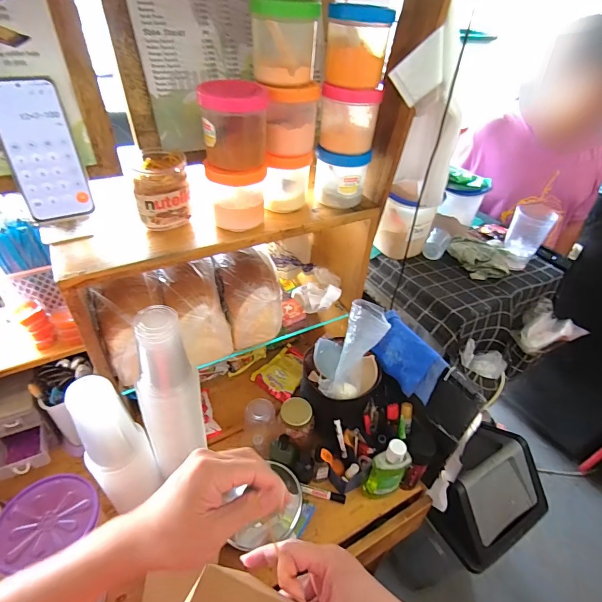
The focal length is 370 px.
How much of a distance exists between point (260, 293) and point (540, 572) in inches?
67.25

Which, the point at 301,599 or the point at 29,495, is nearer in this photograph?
the point at 301,599

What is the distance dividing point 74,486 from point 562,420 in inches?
83.36

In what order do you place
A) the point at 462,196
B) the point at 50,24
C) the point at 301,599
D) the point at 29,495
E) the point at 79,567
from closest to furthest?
the point at 79,567
the point at 301,599
the point at 50,24
the point at 29,495
the point at 462,196

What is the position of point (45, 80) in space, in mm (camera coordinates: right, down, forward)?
(-313, -271, 458)

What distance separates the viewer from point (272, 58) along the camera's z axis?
49.4 cm

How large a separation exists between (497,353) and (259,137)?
0.703m

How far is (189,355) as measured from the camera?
1.993 feet

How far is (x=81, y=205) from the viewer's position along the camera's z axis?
0.507 meters

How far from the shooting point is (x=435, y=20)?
18.91 inches

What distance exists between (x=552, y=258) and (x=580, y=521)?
4.445 ft

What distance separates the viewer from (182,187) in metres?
0.520

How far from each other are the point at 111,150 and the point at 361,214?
15.68 inches

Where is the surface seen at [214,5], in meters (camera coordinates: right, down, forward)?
(-0.124, -0.421, 0.533)

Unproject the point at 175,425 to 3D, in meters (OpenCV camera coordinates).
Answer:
(-0.204, 0.204, 0.610)

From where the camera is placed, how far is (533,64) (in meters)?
1.411

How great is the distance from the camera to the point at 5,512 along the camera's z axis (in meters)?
0.580

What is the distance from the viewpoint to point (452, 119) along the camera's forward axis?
524 mm

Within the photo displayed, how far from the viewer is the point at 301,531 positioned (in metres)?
0.687

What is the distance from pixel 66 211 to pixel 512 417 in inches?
85.50

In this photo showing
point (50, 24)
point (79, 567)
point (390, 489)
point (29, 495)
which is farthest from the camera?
point (390, 489)

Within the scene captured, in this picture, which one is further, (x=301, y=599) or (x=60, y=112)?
(x=60, y=112)

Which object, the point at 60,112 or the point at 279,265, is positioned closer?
the point at 60,112
